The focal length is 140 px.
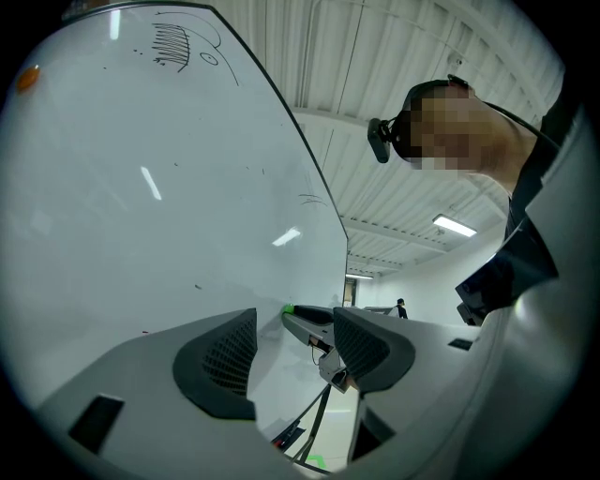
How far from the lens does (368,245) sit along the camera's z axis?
3338 millimetres

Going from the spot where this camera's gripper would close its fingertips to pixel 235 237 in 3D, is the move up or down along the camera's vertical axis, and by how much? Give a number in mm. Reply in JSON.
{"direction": "up", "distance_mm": 56}

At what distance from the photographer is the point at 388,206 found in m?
2.125

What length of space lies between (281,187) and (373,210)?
2.451m

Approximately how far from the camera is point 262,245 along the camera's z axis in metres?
0.227

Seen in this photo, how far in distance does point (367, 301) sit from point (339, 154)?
15.449 feet

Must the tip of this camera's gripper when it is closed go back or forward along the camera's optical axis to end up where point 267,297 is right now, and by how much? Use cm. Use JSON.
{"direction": "forward", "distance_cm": 11.8}

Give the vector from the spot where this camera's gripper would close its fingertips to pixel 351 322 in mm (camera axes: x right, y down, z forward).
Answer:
(22, -3, -35)

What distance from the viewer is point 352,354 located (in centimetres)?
7.2

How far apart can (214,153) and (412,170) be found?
7.084ft

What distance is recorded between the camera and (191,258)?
0.128 meters

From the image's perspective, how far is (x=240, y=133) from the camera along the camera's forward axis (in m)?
0.185

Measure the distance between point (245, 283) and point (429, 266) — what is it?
470.2 centimetres

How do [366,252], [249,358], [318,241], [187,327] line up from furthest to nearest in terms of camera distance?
[366,252]
[318,241]
[249,358]
[187,327]

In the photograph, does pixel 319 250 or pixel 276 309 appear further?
pixel 319 250

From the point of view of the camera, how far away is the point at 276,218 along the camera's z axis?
26.2cm

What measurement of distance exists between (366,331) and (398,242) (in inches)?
143.89

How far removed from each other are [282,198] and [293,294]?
0.212m

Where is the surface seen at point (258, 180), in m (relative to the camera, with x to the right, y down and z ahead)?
(-0.070, -0.100, 0.222)

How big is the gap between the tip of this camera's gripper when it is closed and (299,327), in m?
0.149

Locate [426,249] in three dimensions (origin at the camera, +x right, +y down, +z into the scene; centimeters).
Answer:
(322.1, 26.3, 291.7)

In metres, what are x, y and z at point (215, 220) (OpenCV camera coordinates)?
(-0.102, -0.023, 0.155)

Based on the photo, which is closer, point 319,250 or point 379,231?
point 319,250

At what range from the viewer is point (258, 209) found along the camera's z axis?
0.725 ft

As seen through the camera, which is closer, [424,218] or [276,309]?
[276,309]

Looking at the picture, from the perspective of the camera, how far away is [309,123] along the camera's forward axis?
1.112 m

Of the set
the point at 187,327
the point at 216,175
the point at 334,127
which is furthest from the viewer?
the point at 334,127
